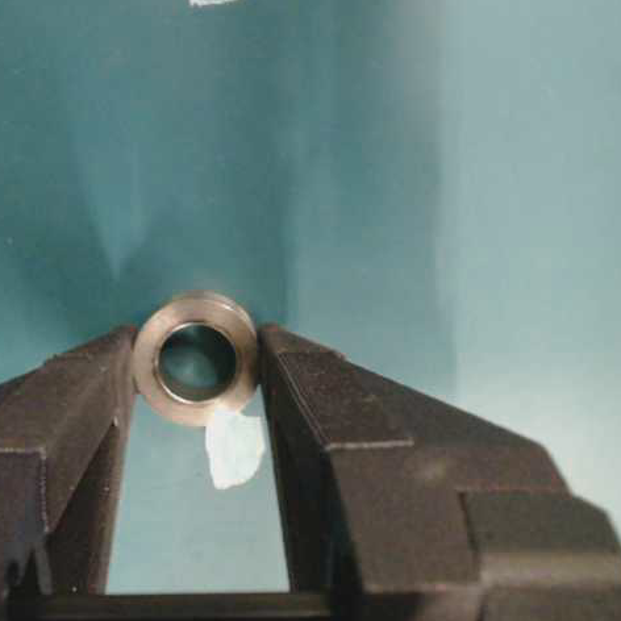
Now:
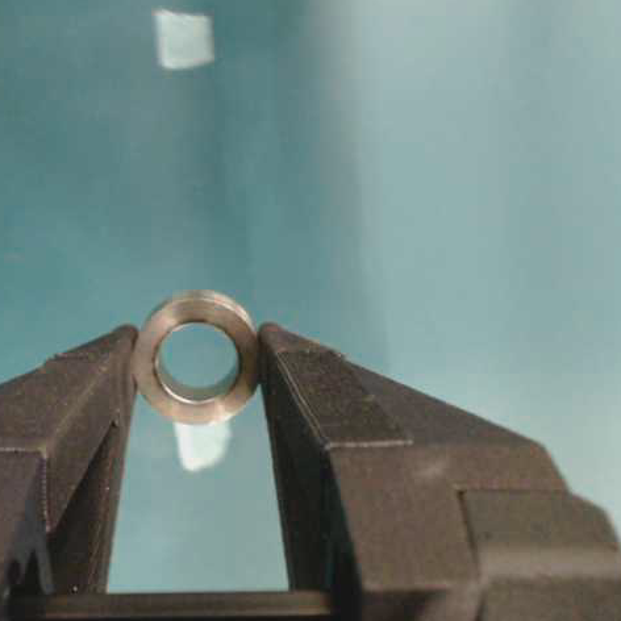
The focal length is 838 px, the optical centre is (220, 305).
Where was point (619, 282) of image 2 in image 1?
out of view
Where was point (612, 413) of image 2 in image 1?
out of view
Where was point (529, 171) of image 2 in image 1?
out of view
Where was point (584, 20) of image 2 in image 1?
out of view
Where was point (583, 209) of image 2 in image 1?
out of view
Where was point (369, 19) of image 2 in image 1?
out of view
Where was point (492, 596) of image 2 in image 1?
on the gripper
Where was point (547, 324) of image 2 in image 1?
out of view
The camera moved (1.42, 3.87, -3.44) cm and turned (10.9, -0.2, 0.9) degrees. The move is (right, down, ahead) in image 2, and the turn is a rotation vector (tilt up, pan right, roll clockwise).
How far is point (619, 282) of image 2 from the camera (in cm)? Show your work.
Match in image 1: out of view, so can't triangulate
Depth by eye: about 20.6 cm
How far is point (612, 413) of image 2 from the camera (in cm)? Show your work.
Match in image 1: out of view, so can't triangulate
Depth by eye: about 20.7 cm
